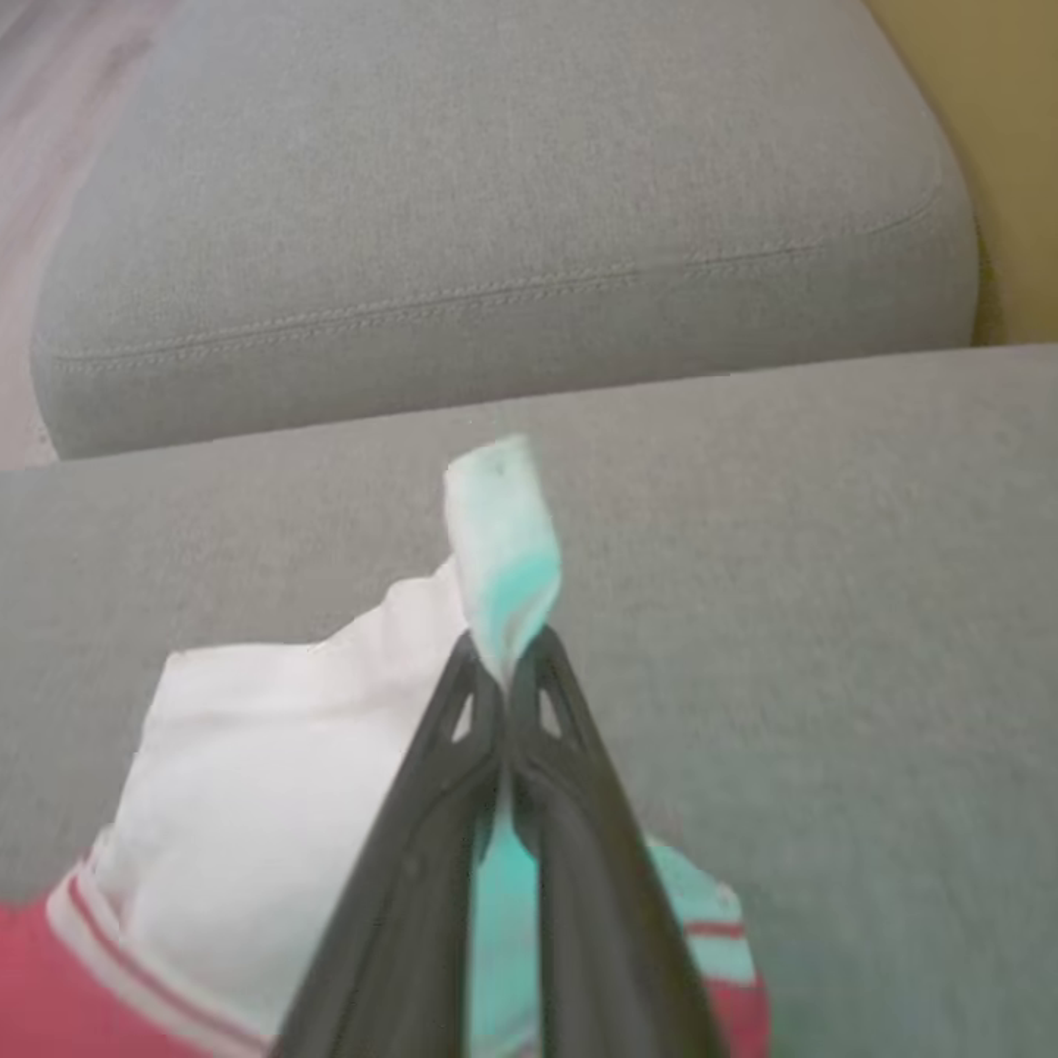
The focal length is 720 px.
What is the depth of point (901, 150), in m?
0.38
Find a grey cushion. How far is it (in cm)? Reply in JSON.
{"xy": [495, 221], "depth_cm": 38.3}
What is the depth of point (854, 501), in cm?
23.0
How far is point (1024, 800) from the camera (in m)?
0.17
